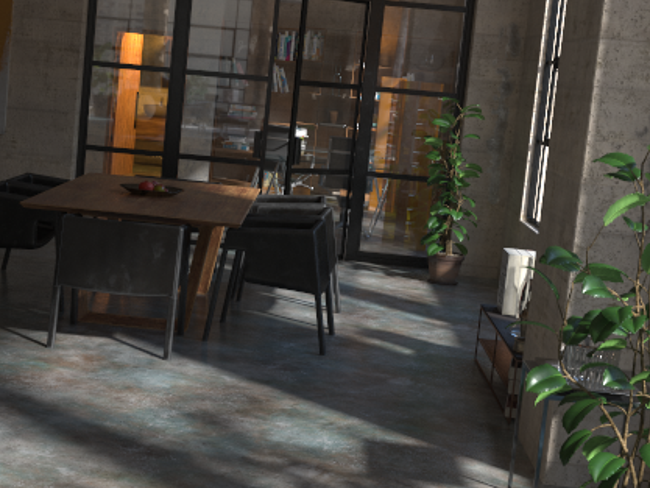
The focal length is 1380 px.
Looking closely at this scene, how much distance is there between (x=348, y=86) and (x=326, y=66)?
329 mm

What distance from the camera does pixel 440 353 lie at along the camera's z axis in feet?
28.4

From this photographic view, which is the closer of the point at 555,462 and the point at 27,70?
the point at 555,462

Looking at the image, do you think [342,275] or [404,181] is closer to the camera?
[342,275]

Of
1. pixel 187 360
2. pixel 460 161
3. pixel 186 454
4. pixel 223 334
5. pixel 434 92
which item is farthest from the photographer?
pixel 434 92

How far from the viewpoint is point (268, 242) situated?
8173 millimetres

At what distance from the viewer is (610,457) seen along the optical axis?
484 centimetres

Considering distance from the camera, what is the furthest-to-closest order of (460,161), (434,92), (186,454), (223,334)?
(434,92) → (460,161) → (223,334) → (186,454)

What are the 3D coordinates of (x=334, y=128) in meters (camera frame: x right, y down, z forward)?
(0.08, -1.01, 12.18)

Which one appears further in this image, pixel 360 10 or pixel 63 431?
pixel 360 10

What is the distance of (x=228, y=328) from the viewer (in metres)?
8.75

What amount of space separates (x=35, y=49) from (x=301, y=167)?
8.46 feet

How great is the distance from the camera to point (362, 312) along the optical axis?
985 centimetres

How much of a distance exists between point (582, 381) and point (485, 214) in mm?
7019

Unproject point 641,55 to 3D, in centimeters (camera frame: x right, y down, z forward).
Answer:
(129, -77, 579)

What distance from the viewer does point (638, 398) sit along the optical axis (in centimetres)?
509

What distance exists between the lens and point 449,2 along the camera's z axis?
40.2 feet

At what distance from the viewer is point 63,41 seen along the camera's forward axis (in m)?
12.0

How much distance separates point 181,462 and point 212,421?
712mm

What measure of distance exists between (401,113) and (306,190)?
113 cm

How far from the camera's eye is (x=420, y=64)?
12.3m

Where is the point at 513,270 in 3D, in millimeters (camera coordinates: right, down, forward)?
(1093, 155, 8168)

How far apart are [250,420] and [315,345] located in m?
1.99
